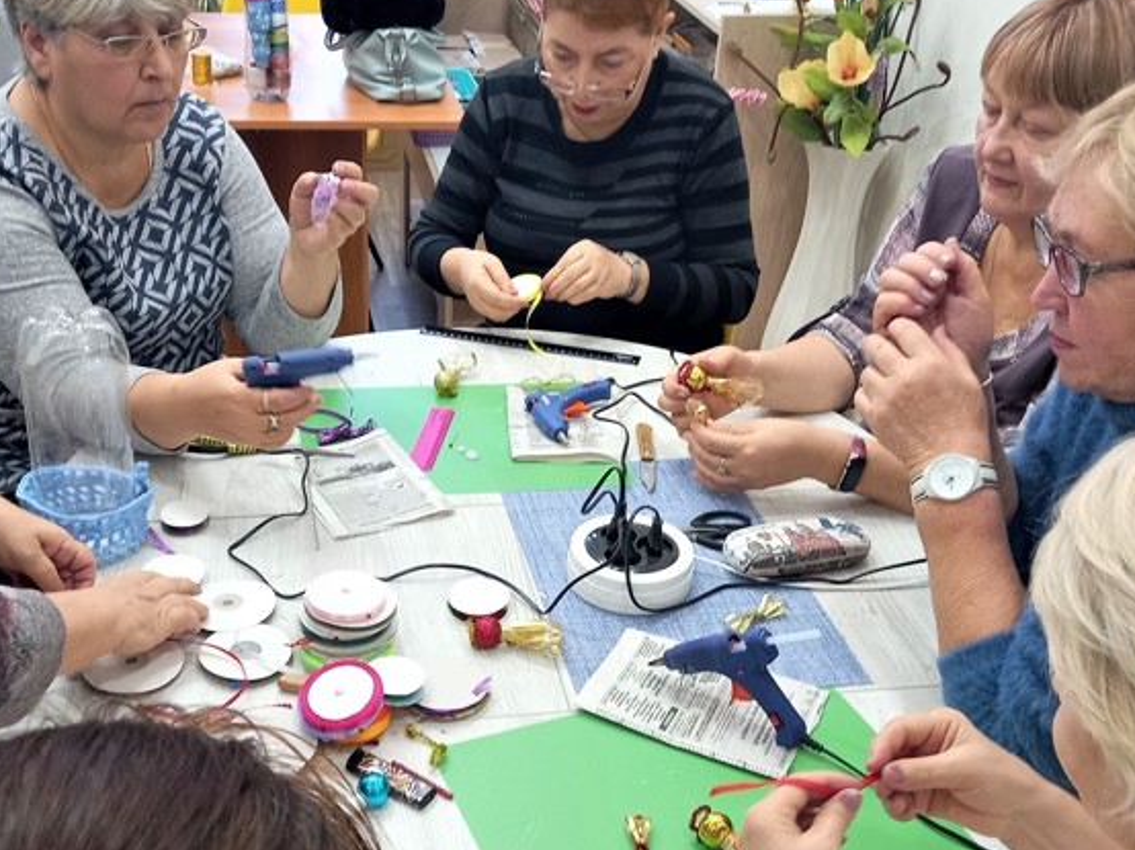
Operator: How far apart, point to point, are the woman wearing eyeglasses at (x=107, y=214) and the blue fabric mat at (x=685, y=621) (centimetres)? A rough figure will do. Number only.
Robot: 78
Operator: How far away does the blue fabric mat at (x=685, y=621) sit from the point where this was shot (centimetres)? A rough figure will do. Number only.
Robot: 146
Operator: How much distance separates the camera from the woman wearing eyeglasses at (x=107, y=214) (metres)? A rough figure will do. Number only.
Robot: 1.74
